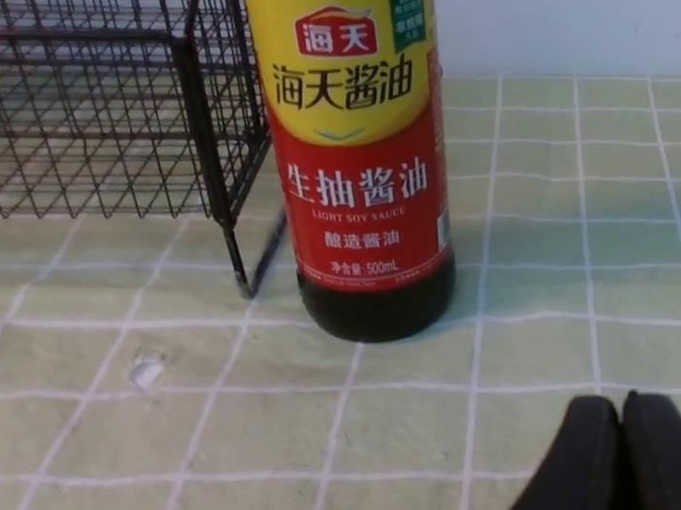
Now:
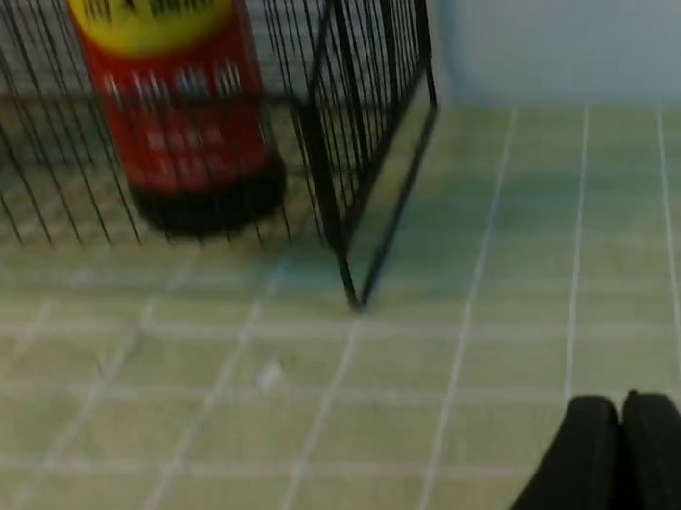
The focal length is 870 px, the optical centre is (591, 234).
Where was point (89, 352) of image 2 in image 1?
out of view
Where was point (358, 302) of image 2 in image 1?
[248, 286]
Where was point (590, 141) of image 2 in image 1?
[502, 113]
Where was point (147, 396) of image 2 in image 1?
[11, 398]
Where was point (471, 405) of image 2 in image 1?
[371, 402]
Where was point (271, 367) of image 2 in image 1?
[152, 362]
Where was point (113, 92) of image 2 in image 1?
moved
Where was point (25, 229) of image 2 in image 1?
out of view
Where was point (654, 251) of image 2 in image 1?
[568, 231]
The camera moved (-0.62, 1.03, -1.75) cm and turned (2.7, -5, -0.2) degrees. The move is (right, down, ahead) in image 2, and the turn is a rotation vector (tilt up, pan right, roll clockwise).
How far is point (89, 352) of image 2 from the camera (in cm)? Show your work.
Same point in image 1: out of view, so can't triangulate
Depth by eye ≈ 39.2 cm
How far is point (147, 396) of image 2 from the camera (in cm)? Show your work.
Same point in image 1: (11, 398)
Lens distortion: small
Corrected for the turn = (11, 398) rotated by (-2.7, 5, 0.2) degrees = (109, 429)
Shift in x = 109 − 147 = -38 px
Pixels from centre = 109 − 591 = -482 px
Depth = (focal length × move right − pixels from centre × move ahead) / shift = (870 × (-0.62) − (-482) × (-1.75)) / (-38) = (-539.4 − 843.5) / (-38) = -1382.9 / (-38) = 36.4 cm
